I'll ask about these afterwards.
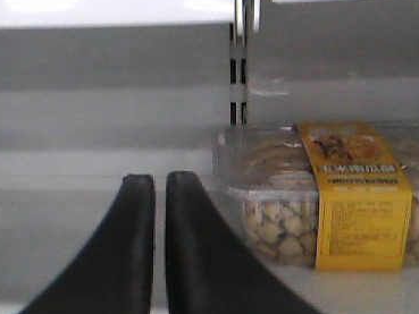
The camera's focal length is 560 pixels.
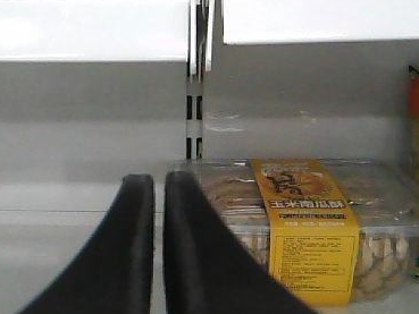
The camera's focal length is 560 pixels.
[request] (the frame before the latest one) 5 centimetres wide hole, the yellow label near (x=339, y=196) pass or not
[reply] no
